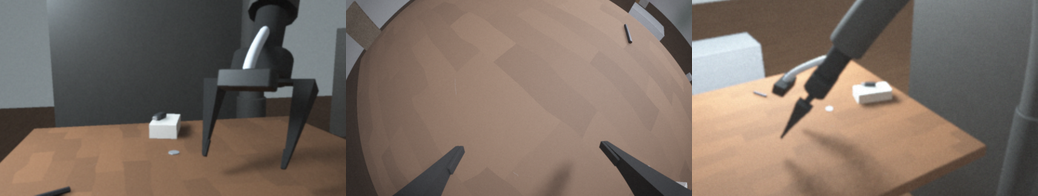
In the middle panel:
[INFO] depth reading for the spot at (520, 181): 10.3 centimeters
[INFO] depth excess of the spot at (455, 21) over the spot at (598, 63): 4.3 centimeters
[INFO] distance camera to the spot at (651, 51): 14.6 centimeters
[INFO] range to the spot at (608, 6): 18.7 centimeters
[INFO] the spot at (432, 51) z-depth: 16.3 centimeters
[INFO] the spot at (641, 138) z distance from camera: 10.5 centimeters
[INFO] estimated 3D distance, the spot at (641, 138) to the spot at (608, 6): 25.7 centimeters
